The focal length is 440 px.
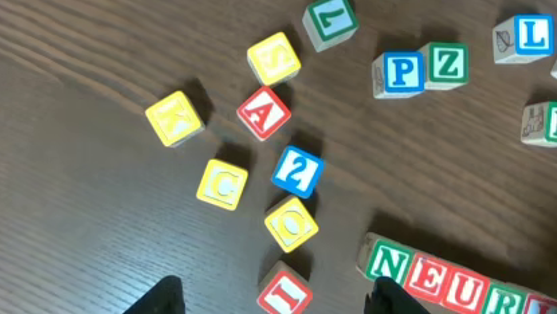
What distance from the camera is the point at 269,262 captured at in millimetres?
342

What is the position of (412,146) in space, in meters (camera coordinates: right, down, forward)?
(0.107, -0.008, 0.349)

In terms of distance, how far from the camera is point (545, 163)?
1.168ft

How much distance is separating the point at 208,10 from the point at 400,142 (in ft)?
0.61

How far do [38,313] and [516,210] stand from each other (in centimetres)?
38.4

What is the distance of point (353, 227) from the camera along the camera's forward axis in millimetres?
346

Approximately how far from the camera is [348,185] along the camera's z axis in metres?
0.35

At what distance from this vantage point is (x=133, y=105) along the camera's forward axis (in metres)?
0.34

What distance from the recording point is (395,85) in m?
0.32

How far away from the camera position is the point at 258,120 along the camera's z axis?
0.31m

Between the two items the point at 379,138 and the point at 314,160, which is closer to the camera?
the point at 314,160

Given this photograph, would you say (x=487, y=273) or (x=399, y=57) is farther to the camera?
(x=487, y=273)

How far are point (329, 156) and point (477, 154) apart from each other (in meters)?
0.12

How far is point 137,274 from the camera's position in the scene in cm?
33.5

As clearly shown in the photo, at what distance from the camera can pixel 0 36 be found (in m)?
0.33

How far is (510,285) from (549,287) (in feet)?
0.16

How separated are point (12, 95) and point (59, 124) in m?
0.04

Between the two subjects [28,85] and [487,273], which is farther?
[487,273]

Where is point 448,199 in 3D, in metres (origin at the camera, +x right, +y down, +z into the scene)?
(0.136, 0.034, 0.351)

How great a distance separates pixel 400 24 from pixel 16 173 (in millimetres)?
322

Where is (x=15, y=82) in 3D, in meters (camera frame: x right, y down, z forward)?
(-0.203, -0.057, 0.330)
